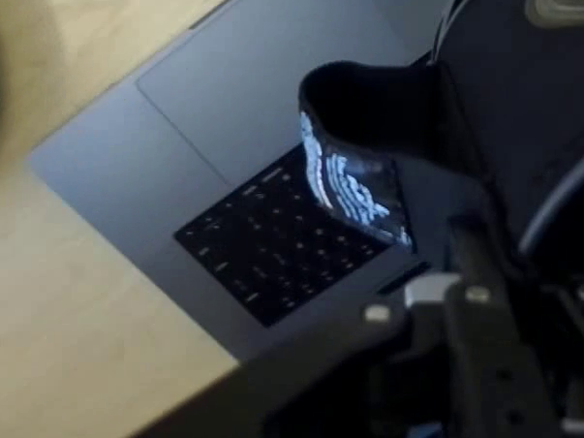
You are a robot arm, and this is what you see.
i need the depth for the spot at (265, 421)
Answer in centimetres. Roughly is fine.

It's about 10 cm away.

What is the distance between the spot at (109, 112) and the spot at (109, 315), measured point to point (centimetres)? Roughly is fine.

Close to 18 cm.

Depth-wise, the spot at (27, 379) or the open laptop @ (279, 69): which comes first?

The open laptop @ (279, 69), it seems.

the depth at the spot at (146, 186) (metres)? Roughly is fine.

Estimated at 0.52 m.

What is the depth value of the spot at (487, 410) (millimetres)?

That's 89 mm.

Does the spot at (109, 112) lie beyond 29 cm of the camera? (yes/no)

yes

